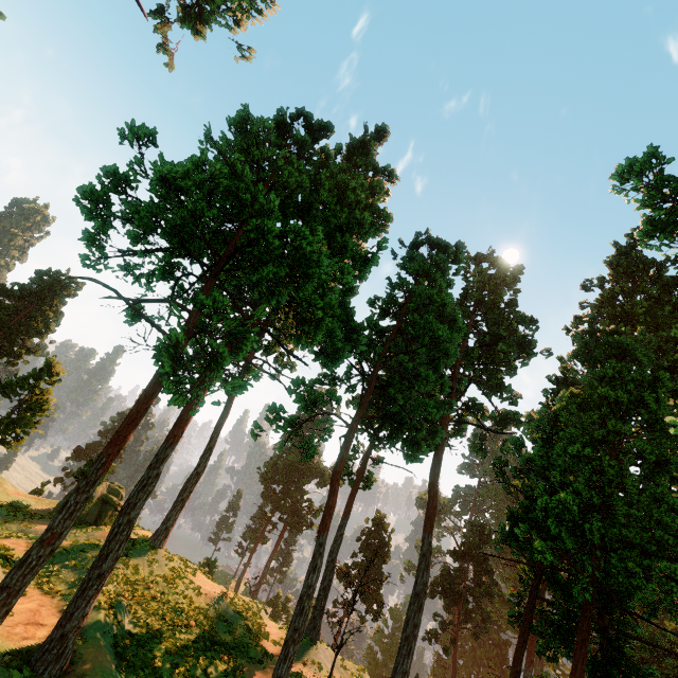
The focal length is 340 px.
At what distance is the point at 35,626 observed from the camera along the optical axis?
41.1ft

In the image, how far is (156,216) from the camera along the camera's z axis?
12336 millimetres

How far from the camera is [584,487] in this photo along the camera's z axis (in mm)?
14766

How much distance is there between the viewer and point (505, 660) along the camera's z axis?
2368 inches

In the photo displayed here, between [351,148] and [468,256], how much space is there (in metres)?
23.6

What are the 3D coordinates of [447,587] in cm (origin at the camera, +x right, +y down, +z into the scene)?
(1351, 3092, 4219)

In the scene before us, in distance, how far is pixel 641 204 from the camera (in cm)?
962

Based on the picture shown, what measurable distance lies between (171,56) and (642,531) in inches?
1650

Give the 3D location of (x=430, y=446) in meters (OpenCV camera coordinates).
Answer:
(7.52, 8.83, 27.83)

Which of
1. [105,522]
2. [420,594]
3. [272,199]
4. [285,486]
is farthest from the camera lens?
[285,486]

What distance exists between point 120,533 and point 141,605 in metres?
7.43

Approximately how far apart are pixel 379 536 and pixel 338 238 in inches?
1971

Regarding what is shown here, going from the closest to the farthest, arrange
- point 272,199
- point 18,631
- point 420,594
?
point 272,199 < point 18,631 < point 420,594

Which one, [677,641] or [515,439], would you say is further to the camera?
[677,641]

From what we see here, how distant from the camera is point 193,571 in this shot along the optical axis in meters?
23.6

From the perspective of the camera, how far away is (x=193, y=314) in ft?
40.5

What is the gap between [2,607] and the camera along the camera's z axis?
8570 mm

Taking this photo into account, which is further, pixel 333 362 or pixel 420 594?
pixel 420 594

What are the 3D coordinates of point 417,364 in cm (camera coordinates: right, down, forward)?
(553, 182, 2373)

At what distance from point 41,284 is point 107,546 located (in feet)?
149

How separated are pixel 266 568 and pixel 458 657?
39003mm

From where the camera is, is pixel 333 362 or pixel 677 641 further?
pixel 677 641

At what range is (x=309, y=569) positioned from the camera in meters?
16.8
